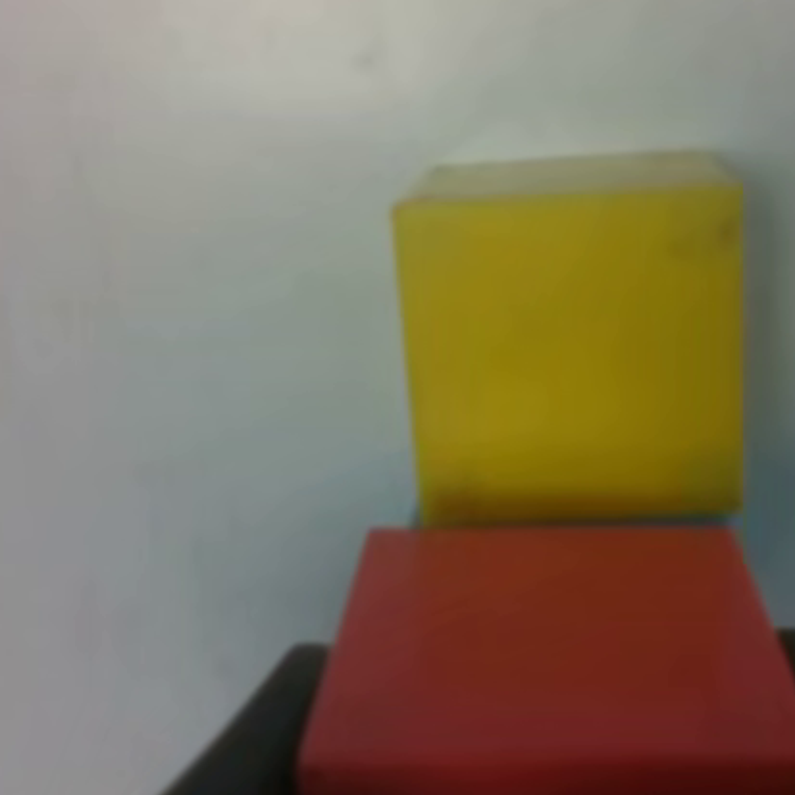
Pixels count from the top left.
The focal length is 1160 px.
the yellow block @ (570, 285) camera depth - 14 cm
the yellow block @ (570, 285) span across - 4 cm
